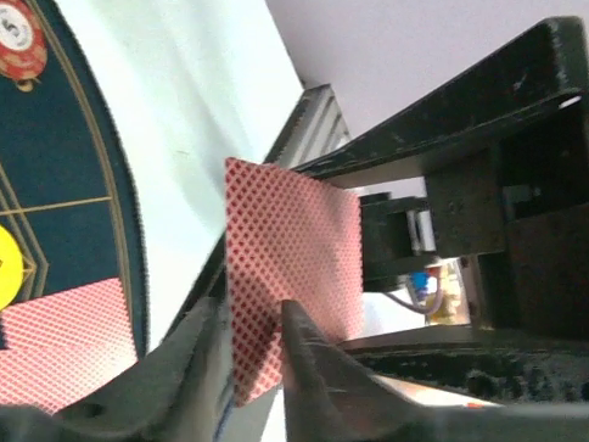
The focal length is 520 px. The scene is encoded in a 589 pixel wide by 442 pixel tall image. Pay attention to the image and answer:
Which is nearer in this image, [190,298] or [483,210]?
[483,210]

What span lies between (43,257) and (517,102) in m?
0.25

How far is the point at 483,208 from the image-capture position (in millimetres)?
198

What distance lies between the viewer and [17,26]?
0.954ft

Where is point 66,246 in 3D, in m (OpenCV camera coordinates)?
(-0.139, 0.015, 0.307)

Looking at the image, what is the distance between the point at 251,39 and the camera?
0.58m

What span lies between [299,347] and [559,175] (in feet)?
0.41

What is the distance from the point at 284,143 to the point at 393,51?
0.21 meters

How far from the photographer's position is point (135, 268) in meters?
0.35

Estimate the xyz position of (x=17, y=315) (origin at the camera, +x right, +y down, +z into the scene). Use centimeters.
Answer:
(-15.0, 5.1, 26.9)

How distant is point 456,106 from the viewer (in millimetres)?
170

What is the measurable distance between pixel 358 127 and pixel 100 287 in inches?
22.11

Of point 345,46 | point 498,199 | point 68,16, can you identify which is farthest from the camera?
point 345,46

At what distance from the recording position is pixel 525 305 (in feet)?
0.59

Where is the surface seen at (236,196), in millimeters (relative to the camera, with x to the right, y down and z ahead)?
(-15, -6, 138)

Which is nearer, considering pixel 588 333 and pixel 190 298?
pixel 588 333

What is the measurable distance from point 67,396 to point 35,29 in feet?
0.71

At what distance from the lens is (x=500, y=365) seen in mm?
161

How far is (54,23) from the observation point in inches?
12.89

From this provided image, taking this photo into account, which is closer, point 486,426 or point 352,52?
point 486,426

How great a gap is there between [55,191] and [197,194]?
5.95 inches

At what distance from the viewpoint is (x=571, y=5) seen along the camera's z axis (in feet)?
2.03

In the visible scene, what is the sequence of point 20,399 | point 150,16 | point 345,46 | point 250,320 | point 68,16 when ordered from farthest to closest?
point 345,46, point 150,16, point 68,16, point 20,399, point 250,320
